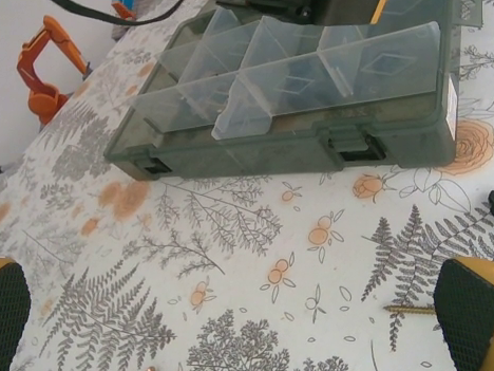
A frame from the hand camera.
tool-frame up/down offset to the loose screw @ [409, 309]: Down 10.0 centimeters.
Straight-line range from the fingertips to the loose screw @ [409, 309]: 15.3 centimeters.
